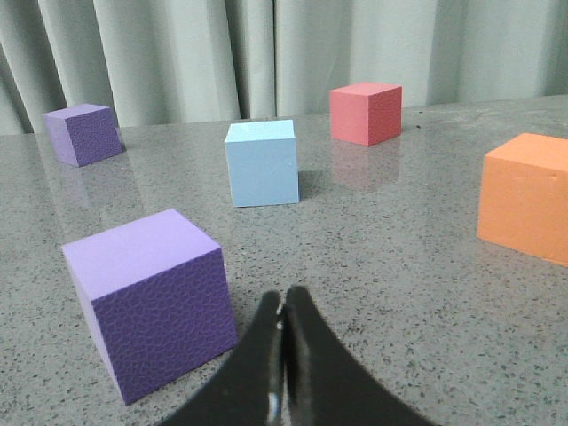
1. From the camera's view, the orange block @ (524, 200) is not on which side of the medium blue block @ (261, 146): right or left?
[a] right [b] left
[b] left
2. Which side of the orange block @ (524, 200) needs a block so the medium blue block @ (261, 146) can't slide sideways into it, right or left, from the camera's view?
[a] right [b] left
[b] left
